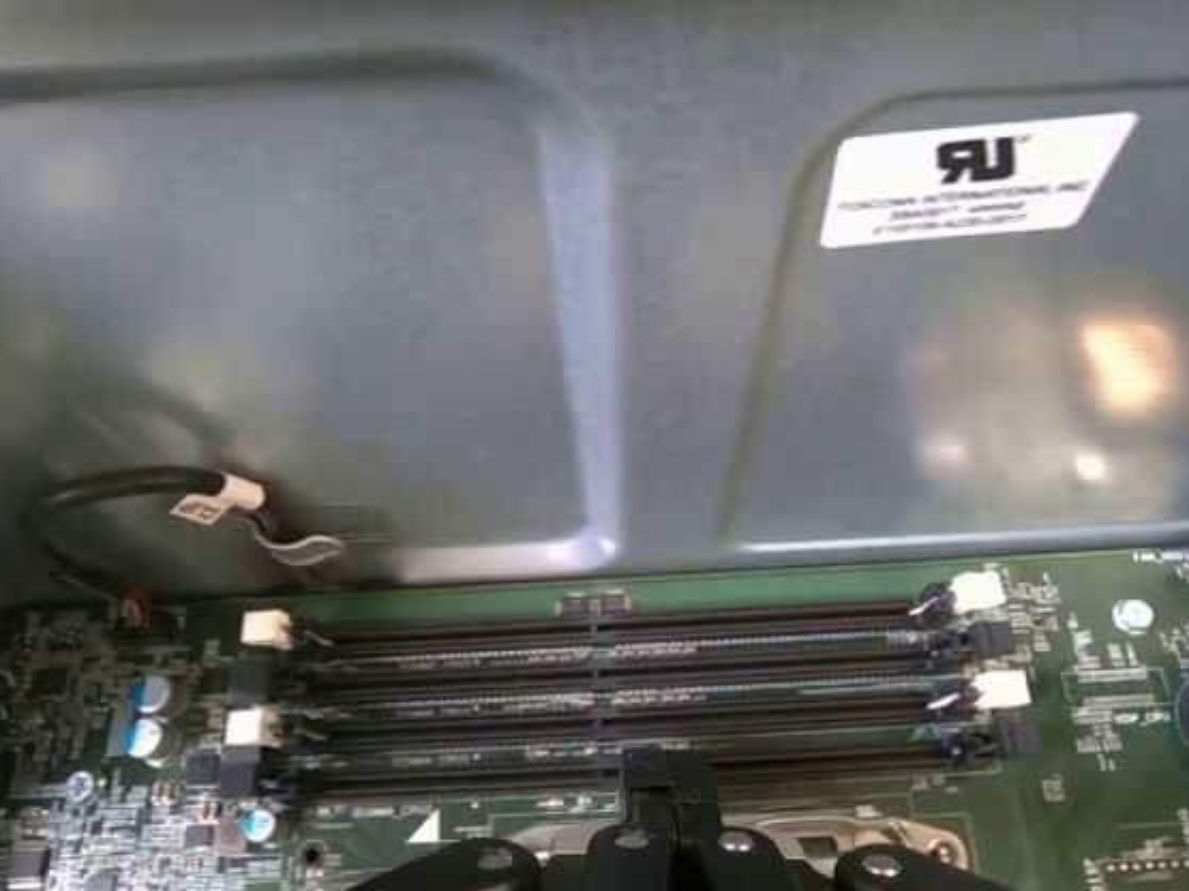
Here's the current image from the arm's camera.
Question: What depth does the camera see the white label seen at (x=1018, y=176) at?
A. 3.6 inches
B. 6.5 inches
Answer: A.

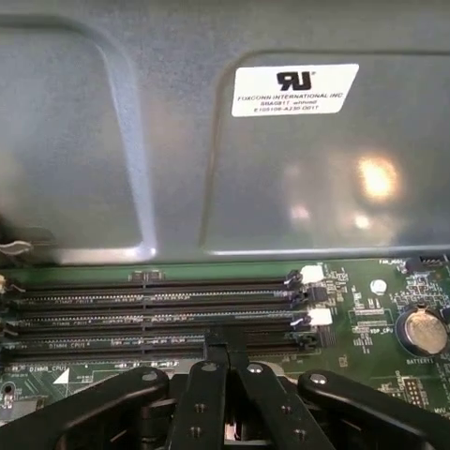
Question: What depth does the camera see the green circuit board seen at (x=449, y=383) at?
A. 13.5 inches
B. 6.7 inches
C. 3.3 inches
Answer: B.

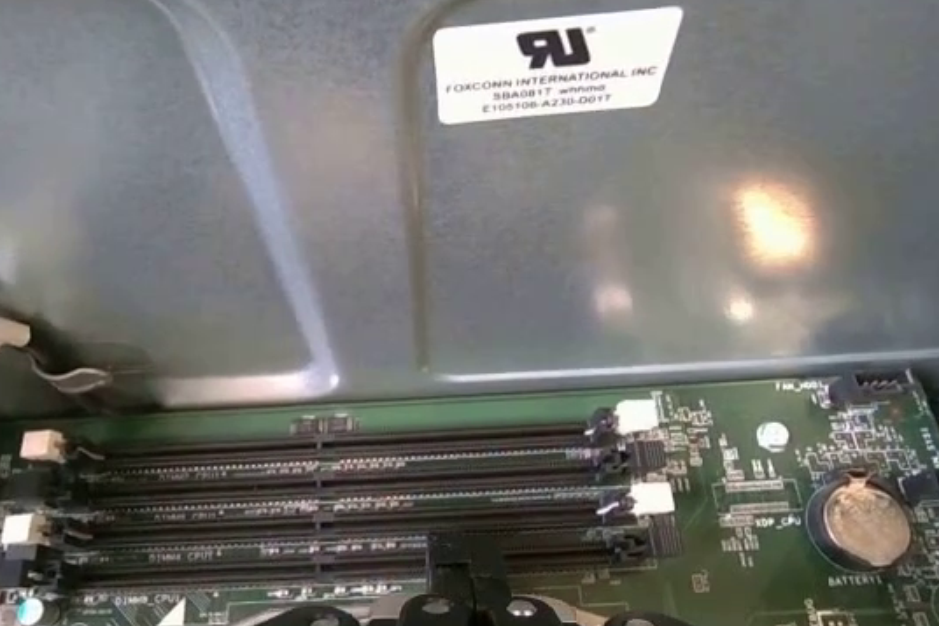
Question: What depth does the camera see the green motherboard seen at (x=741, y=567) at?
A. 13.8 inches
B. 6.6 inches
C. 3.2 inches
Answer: B.

